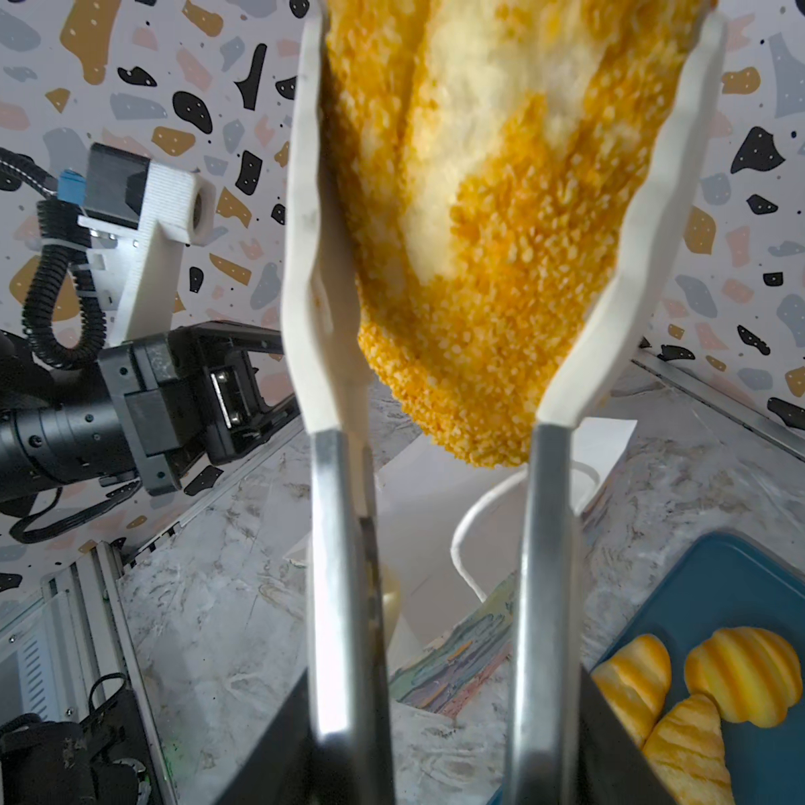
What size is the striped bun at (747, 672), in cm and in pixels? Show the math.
True size ~ 7.8 cm
Edges: (718, 708), (778, 635)
Apparent size = sqrt((778 - 718)**2 + (708 - 635)**2) = 94 px
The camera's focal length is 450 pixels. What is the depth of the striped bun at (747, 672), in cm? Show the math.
Distance from the camera = focal length * true size / apparent size = 450 * 7.8 / 94 = 37.3 cm
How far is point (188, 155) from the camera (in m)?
0.499
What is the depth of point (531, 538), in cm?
6.7
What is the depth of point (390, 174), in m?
0.092
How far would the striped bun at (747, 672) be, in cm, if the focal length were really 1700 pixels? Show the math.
Distance from the camera = focal length * true size / apparent size = 1700 * 7.8 / 94 = 141.1 cm
